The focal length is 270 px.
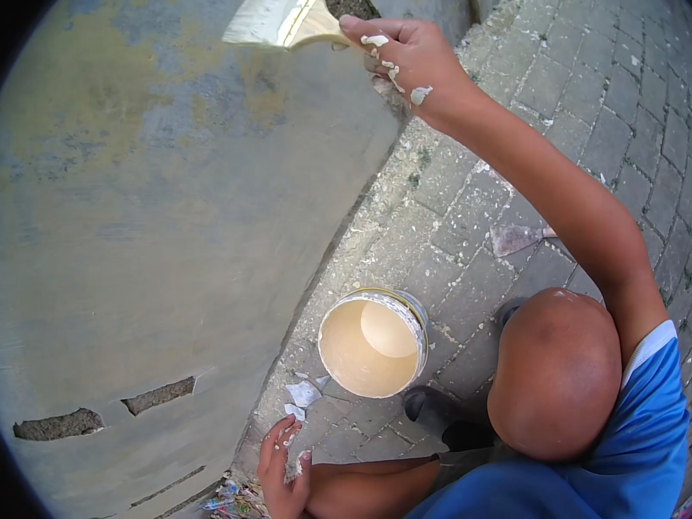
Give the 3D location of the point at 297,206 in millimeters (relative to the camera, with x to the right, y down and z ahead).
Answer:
(-86, -93, 461)

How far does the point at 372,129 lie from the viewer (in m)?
0.488

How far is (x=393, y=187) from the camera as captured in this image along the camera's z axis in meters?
0.602

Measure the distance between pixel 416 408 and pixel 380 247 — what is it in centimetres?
41.6

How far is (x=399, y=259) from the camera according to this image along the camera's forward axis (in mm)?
613

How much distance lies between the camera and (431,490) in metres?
0.280

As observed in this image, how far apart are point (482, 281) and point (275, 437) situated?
0.488 metres

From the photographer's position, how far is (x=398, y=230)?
2.000 feet

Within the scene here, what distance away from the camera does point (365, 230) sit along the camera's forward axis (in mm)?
639

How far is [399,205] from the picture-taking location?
1.977 ft

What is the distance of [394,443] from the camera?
2.023 feet

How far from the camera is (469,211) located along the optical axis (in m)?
0.528

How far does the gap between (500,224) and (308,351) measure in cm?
59.7

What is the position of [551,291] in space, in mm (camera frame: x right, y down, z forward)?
(166, 27, 168)

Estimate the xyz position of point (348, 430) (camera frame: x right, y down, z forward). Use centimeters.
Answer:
(-0.3, 51.7, 68.9)

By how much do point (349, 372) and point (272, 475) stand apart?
0.305m
